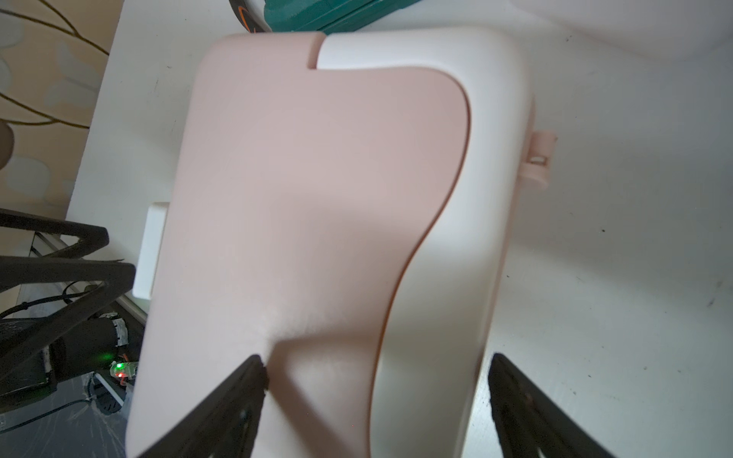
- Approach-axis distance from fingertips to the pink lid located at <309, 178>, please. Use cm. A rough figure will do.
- approximately 3 cm
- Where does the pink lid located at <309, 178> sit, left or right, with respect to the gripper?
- left
